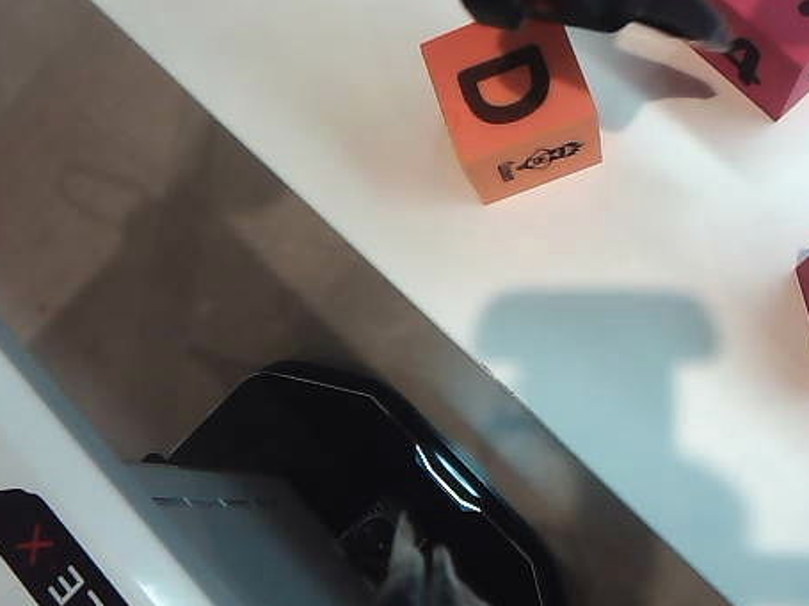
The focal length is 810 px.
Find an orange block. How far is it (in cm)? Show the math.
Location: (520, 112)
Opposite edges: (446, 125), (582, 77)
Span in the image = √((582 - 446)² + (125 - 77)²) = 144 px
True span ≈ 5.0 cm
Distance = focal length · true span / span in the image = 810 · 5.0 / 144 = 28.1 cm
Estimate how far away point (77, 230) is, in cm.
123.2
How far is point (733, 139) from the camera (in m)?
0.321
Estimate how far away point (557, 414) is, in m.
0.309
